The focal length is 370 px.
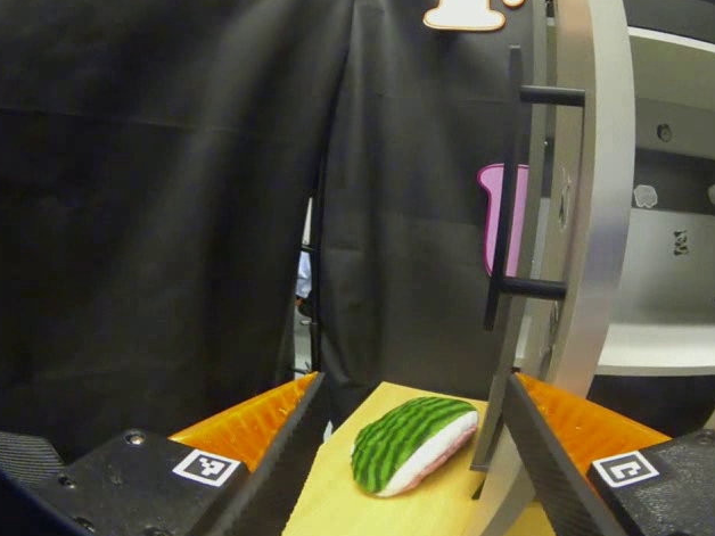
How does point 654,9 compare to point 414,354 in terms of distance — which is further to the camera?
point 414,354

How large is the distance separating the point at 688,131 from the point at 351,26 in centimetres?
73.4

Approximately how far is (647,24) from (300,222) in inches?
30.99

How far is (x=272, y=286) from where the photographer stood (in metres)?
0.65

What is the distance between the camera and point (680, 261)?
1.475 feet

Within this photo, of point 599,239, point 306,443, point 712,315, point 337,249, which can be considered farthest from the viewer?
point 337,249

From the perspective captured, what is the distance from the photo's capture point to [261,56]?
0.48 m

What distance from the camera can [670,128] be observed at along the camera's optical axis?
406 millimetres

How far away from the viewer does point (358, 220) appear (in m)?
0.73

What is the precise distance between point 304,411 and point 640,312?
608 mm

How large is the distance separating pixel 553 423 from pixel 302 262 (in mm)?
708

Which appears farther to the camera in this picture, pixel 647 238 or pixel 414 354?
pixel 414 354

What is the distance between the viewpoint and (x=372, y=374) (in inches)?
34.33

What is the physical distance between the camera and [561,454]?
0.254 feet

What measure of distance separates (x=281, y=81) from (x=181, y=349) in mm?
511

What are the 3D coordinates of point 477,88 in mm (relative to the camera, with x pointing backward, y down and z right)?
(-610, -403, 229)

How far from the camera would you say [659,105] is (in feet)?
1.32

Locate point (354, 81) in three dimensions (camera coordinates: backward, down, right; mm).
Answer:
(-666, -435, -19)

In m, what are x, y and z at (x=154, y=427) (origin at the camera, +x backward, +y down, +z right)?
(-0.441, 0.280, -0.316)

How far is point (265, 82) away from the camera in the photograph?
0.51m

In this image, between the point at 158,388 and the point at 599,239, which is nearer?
the point at 599,239

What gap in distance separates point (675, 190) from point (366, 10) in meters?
0.78

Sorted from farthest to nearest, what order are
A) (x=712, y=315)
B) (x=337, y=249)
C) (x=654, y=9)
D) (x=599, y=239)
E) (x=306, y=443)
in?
1. (x=337, y=249)
2. (x=712, y=315)
3. (x=654, y=9)
4. (x=306, y=443)
5. (x=599, y=239)
